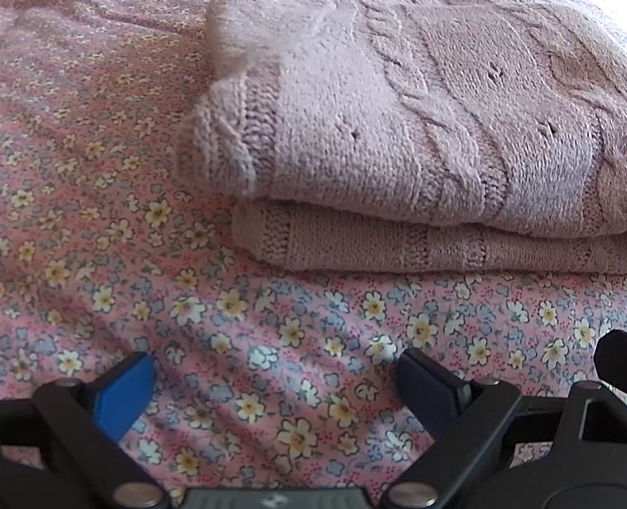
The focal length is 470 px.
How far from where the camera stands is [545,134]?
0.14 m

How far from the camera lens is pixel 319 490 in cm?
6.2

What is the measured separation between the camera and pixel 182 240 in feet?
0.55

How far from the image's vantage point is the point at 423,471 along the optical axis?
0.07 metres

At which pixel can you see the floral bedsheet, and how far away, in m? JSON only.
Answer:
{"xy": [15, 209], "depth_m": 0.171}

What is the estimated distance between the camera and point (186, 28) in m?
0.29

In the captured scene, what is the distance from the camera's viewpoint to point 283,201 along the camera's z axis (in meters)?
0.14

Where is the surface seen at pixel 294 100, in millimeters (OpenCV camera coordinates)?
(-5, -41, 121)

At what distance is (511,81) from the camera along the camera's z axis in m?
0.17

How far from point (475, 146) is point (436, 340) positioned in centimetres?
6.4

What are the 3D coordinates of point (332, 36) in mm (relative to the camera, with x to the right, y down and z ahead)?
(8, -85, 170)

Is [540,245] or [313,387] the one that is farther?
[540,245]

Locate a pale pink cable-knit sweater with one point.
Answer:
[446, 122]

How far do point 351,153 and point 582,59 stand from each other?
0.453 feet

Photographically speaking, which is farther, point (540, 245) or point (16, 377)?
point (540, 245)

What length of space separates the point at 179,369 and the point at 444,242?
0.09 m

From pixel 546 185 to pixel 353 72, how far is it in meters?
0.07

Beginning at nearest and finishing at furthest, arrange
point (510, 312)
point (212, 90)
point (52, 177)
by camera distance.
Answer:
point (212, 90)
point (510, 312)
point (52, 177)

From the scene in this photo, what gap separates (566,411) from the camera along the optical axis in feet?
0.26
